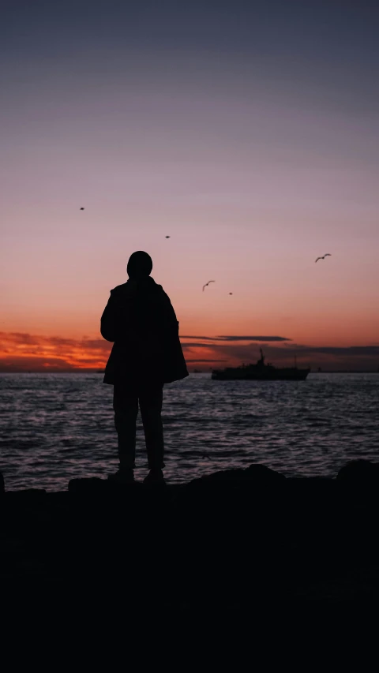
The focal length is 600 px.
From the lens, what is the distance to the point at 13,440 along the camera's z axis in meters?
25.0

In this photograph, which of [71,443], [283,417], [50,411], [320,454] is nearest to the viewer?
[320,454]

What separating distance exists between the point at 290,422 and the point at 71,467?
21222mm

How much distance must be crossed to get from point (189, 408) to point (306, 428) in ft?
73.8

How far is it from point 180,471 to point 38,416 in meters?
27.7

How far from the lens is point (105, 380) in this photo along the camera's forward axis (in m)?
6.18

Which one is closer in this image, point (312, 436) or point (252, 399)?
point (312, 436)

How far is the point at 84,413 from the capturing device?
45.2 metres

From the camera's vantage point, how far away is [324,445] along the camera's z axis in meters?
23.3

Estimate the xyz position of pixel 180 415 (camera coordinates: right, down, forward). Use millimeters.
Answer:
(-645, 5612, 42469)

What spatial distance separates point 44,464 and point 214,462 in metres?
5.11

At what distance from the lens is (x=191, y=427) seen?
31.8 meters

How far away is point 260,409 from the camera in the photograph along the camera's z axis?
52.1 m

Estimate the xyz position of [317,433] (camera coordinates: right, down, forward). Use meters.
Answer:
(6.09, 4.61, 28.36)

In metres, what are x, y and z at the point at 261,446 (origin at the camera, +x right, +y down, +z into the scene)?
(2.76, 4.19, 22.83)

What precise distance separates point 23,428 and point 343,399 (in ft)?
169

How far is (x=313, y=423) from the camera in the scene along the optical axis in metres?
35.0

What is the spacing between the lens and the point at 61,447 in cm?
2248

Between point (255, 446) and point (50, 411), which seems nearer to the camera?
point (255, 446)

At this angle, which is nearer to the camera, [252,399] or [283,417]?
[283,417]

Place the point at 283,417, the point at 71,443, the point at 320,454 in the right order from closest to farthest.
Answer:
the point at 320,454
the point at 71,443
the point at 283,417

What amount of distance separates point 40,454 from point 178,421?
54.6ft

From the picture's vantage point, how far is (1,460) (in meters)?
18.9
